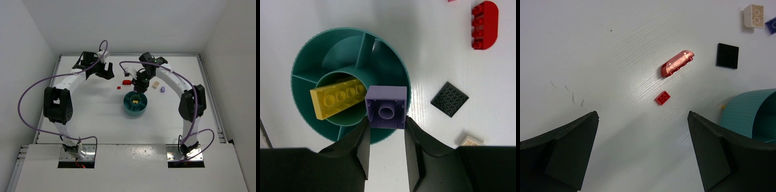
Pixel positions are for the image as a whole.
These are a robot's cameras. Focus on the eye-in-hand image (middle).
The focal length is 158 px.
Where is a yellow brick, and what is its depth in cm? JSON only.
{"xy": [338, 98], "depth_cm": 17.8}
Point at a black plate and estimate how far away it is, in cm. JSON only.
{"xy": [449, 98], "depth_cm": 27.6}
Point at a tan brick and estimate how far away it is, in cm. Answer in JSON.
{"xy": [470, 140], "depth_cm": 27.9}
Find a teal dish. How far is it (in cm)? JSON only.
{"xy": [304, 64], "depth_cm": 19.9}
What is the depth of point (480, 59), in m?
0.256
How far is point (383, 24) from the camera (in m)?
0.250
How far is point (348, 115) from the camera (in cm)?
19.2
